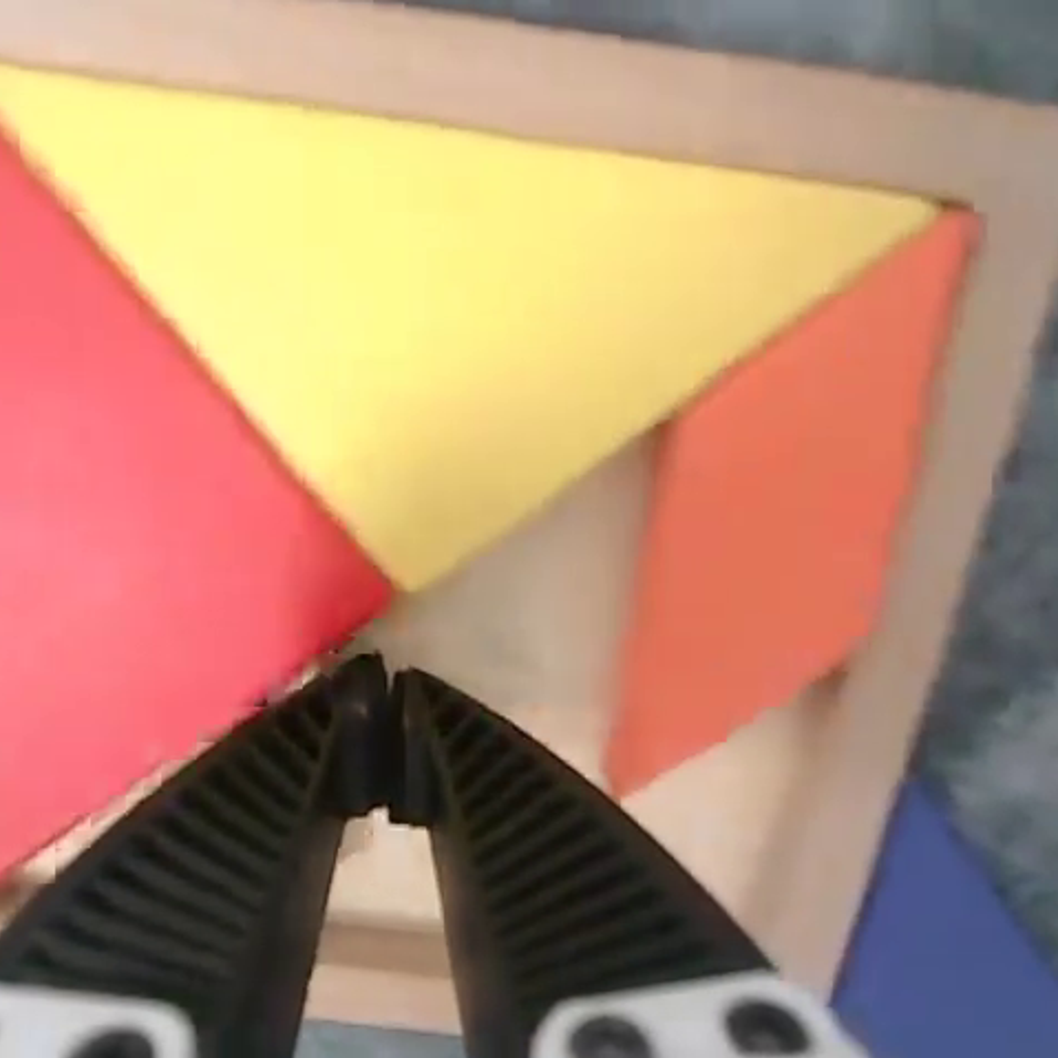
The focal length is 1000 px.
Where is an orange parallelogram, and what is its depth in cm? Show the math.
Position in the image: (776, 489)
Endpoints: (655, 471), (896, 530)
Apparent size = √((896 - 655)² + (530 - 471)²) = 248 px
Real size ≈ 2.8 cm
Depth = focal length · real size / apparent size = 1000 · 2.8 / 248 = 11.3 cm
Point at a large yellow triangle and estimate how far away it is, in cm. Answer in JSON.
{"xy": [425, 290], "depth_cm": 10.3}
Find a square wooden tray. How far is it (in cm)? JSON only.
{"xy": [467, 54], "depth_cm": 9.6}
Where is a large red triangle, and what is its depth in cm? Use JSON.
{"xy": [102, 533], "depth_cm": 11.1}
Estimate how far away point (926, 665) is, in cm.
11.8
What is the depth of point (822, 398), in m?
0.107
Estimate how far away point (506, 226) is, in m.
0.100
